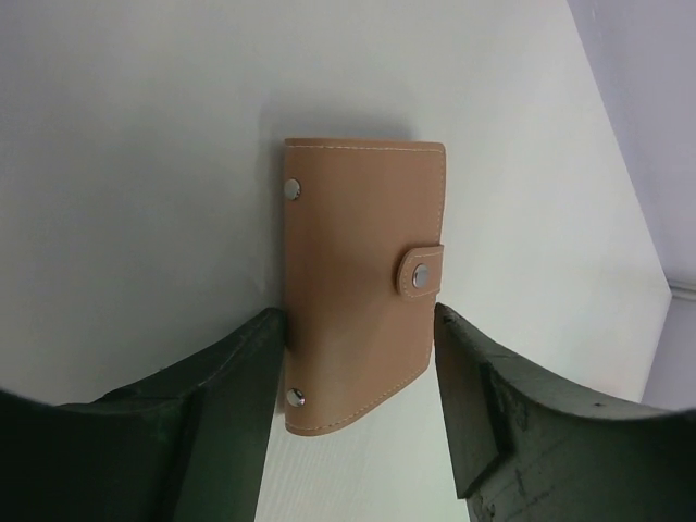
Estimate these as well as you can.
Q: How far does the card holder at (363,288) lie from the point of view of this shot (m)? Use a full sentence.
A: Along the camera's viewing axis, the card holder at (363,288) is 0.150m out.
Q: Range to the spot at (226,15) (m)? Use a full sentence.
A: Looking through the camera, the spot at (226,15) is about 0.116m away.
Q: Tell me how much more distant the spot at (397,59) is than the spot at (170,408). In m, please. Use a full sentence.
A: With the spot at (170,408) set to zero depth, the spot at (397,59) sits at 0.104m.
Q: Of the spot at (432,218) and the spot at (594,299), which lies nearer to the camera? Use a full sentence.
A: Comparing the spot at (432,218) and the spot at (594,299), the smaller distance from the camera belongs to the spot at (432,218).
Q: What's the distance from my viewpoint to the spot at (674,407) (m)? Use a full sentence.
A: The distance between the lens and the spot at (674,407) is 0.809m.
